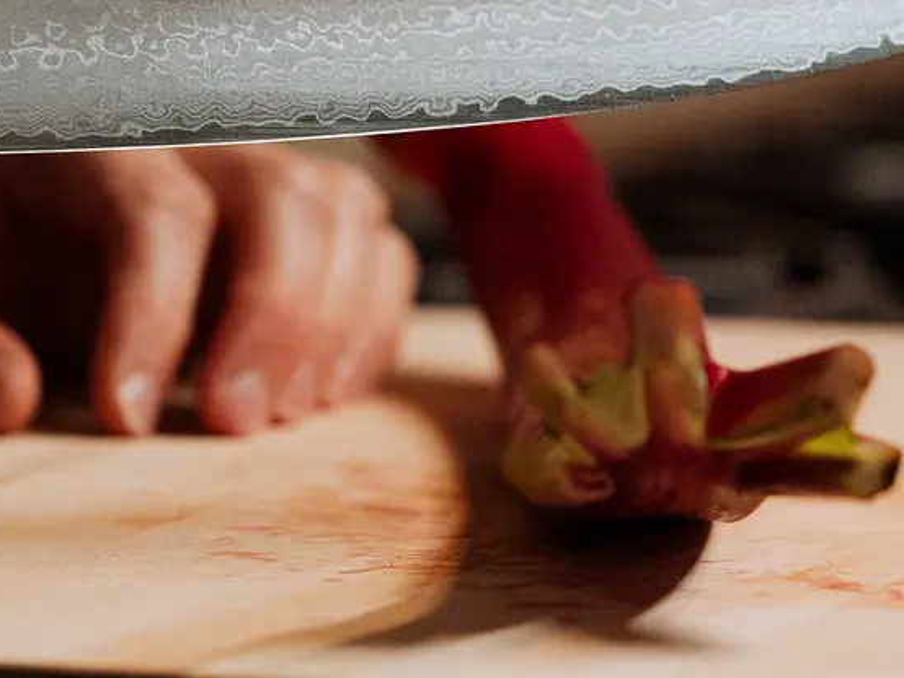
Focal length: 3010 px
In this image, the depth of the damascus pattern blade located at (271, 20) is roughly 47.3 centimetres.
